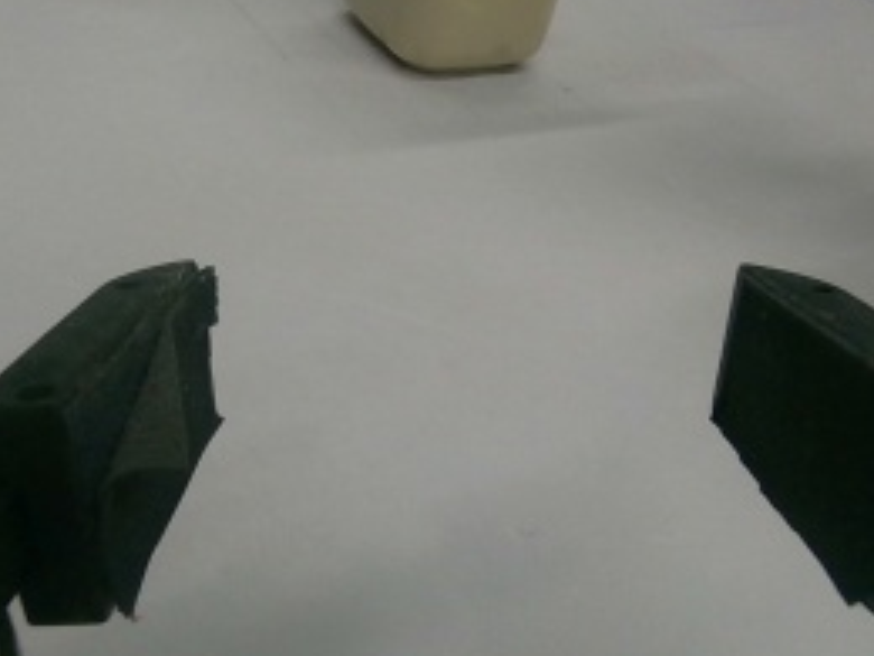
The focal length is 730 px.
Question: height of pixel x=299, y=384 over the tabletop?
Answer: It's 0.0 cm up.

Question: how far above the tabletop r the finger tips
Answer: I'd estimate 7.3 cm.

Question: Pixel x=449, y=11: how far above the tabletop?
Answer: Its height is 3.2 cm.

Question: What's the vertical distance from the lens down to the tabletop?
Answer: The camera is at 14.4 cm.

